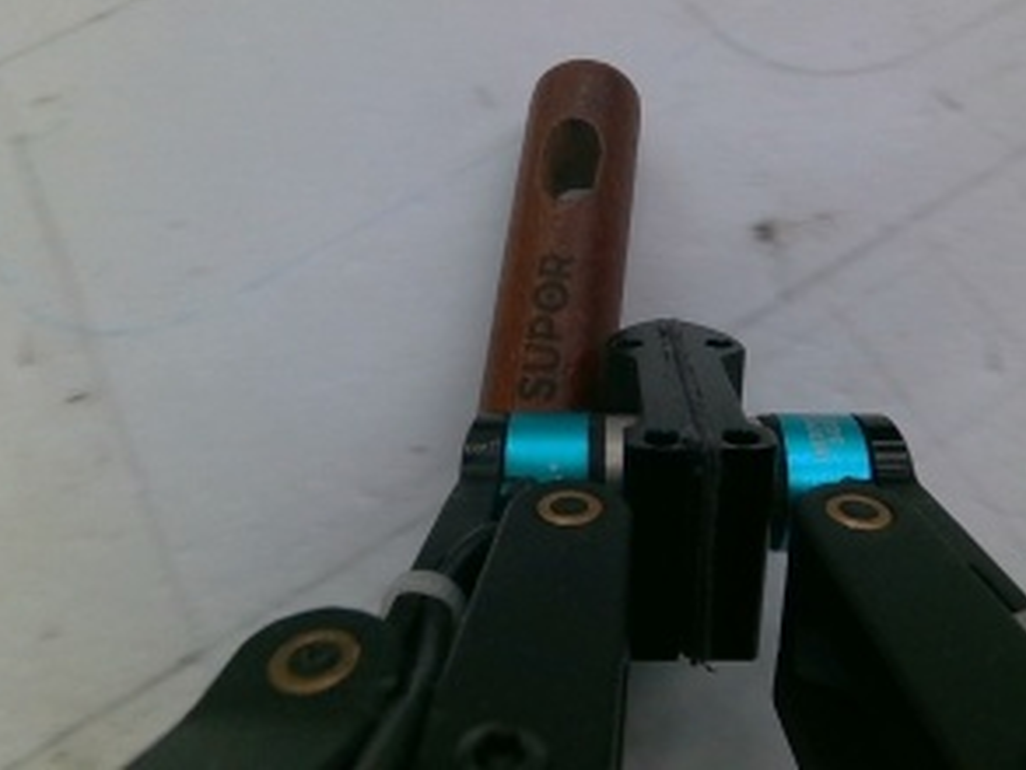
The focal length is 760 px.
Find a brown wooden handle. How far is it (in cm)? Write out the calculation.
Position in the image: (569, 229)
Endpoints: (510, 232), (624, 250)
Size in pixels = sqrt((624 - 510)**2 + (250 - 232)**2) = 115 px
Real size ~ 1.5 cm
Distance from the camera = focal length * real size / size in pixels = 760 * 1.5 / 115 = 9.9 cm
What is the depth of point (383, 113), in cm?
14.3
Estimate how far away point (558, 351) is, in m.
0.090
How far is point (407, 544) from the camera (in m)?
0.113
